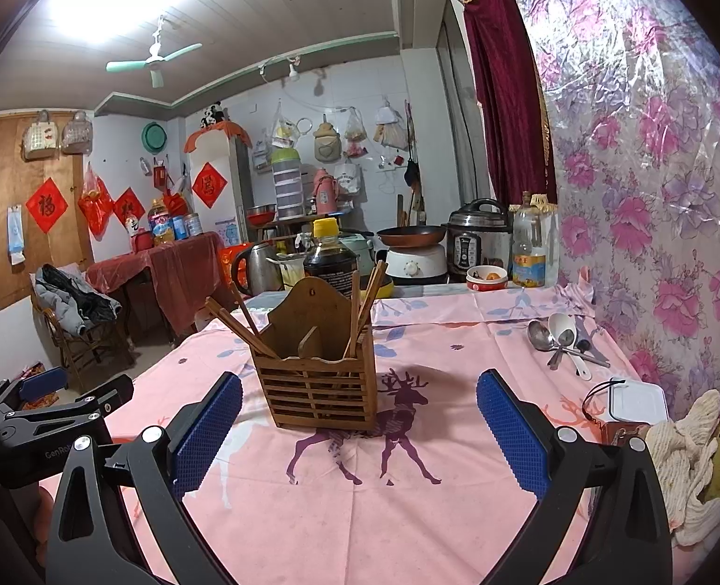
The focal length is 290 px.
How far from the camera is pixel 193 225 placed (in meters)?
1.94

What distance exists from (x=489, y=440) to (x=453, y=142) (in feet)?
7.63

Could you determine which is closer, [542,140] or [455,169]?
[542,140]

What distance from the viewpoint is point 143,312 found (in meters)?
2.04

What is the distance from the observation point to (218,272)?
213.7 centimetres

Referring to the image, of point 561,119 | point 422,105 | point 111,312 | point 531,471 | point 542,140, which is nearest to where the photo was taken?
point 531,471

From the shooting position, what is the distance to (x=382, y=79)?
2.09 metres

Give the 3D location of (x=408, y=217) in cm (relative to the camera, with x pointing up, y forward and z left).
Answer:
(66.2, 245.1, -42.4)

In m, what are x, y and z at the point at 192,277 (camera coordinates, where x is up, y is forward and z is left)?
(0.108, 1.835, 1.210)

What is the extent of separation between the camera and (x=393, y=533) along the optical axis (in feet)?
0.65

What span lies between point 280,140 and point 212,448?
2.86 metres

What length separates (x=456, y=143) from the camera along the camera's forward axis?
6.700 feet

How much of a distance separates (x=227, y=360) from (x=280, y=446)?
0.978ft

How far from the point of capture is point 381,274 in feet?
1.06

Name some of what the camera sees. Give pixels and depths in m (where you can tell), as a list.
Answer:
- soy sauce bottle [330,259]: 0.369 m
- slatted wooden utensil holder [320,383]: 0.339 m
- white lidded box [638,404]
- cream cloth [687,455]
- flowered wall [641,203]

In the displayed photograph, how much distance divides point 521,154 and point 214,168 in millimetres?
2475

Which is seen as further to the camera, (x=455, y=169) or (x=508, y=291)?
(x=455, y=169)

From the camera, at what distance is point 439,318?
635 millimetres
